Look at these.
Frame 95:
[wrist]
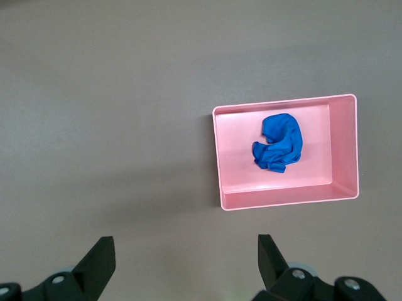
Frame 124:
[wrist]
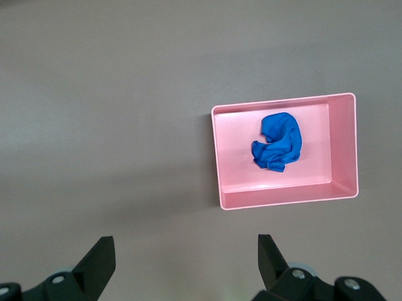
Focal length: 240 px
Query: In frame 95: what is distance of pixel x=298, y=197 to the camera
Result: 59.7 centimeters.
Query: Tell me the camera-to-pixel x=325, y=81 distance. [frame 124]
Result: Depth: 62.0 centimeters.
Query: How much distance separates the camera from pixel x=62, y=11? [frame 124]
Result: 61.1 centimeters from the camera.
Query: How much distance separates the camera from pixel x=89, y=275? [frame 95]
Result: That's 11.7 centimeters.
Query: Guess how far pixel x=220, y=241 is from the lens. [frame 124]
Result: 67.5 centimeters or so.
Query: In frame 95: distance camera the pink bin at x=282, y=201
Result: Depth: 58.6 centimeters.
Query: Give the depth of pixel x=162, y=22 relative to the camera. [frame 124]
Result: Close to 61.0 centimeters.
